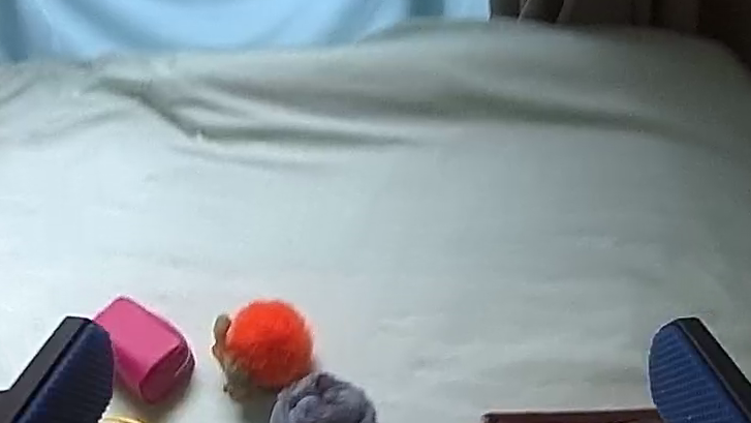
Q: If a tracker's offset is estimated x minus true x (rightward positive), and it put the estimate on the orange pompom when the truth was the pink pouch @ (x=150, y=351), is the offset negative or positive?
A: positive
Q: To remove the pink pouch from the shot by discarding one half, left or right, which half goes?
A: left
